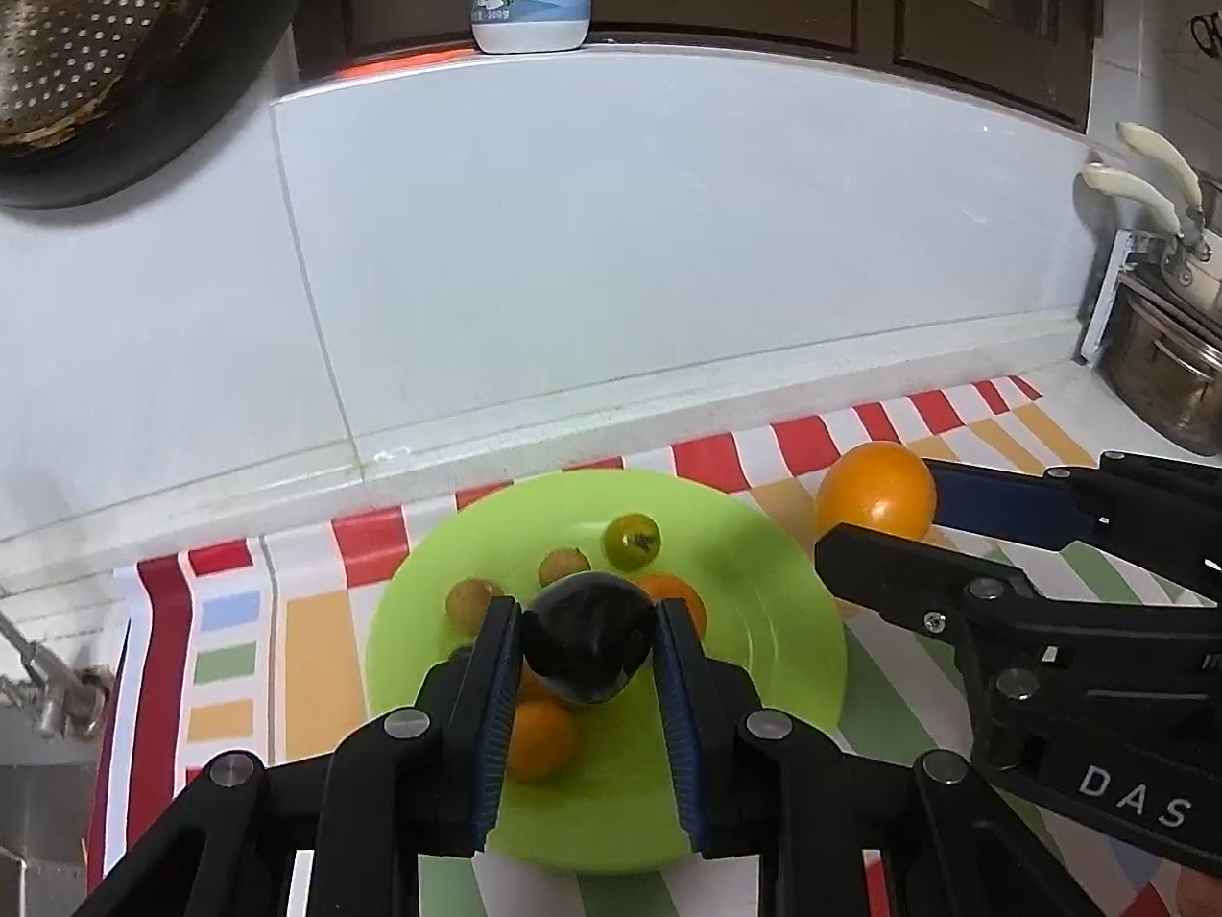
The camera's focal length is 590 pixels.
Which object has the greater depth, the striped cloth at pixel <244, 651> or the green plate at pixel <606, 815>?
The striped cloth, it's more distant.
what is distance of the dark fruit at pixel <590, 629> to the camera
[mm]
I'd estimate 107 millimetres.
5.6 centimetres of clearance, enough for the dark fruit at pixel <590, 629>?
yes
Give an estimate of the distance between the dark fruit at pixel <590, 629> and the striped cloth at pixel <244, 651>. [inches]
About 10 inches, straight-line.
